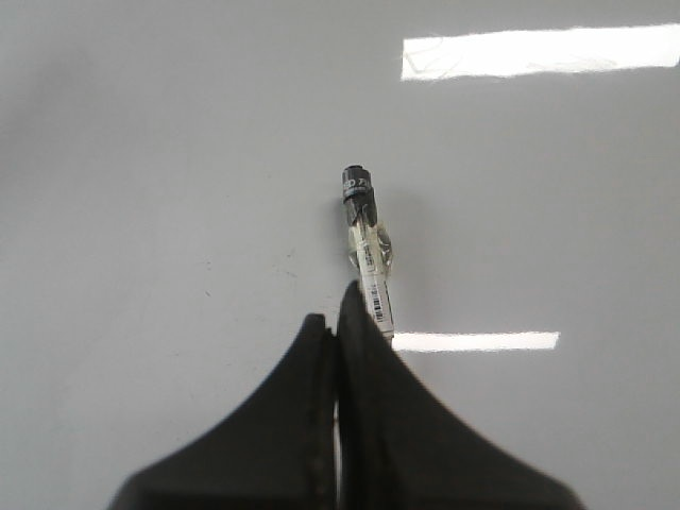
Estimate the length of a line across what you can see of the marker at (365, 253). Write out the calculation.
Real size ~ 2.9 cm
Endpoints: (349, 256), (391, 250)
Apparent size = sqrt((391 - 349)**2 + (256 - 250)**2) = 42 px
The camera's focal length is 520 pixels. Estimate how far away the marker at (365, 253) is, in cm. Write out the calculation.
Distance = focal length * real size / apparent size = 520 * 2.9 / 42 = 35.9 cm
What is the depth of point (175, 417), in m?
0.333
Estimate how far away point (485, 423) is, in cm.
33.0
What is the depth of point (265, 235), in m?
0.365
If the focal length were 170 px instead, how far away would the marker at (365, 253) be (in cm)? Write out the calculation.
Distance = focal length * real size / apparent size = 170 * 2.9 / 42 = 11.7 cm
